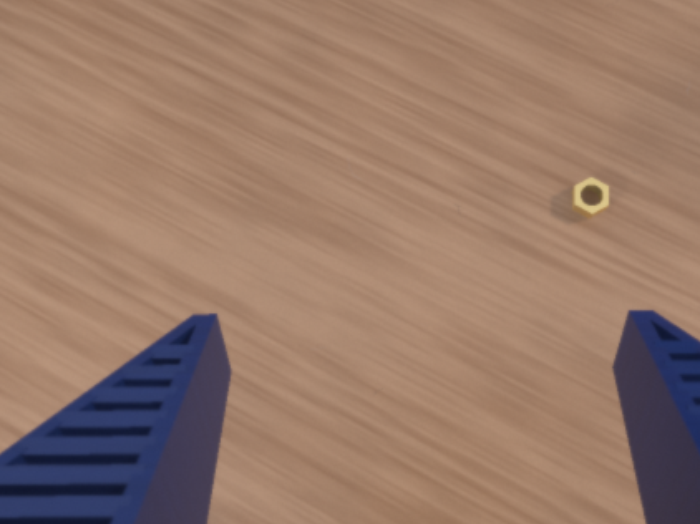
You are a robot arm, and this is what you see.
**Question:** How far must the jaws travel forward to reach the level of the nut at (594, 188)?
**Answer:** Still 3.5 inches.

**Question:** How distant is the surface at (685, 193) from the gripper fingertips?
**Answer:** The surface at (685, 193) is 4.8 inches away.

**Question:** Along the gripper's forward direction, how far do the fingertips have left to the surface at (32, 304)?
**Answer:** 2.8 inches from the fingertips.

**Question:** Left or right of the claw is the nut at (594, 188)?
**Answer:** It's right for the nut at (594, 188).

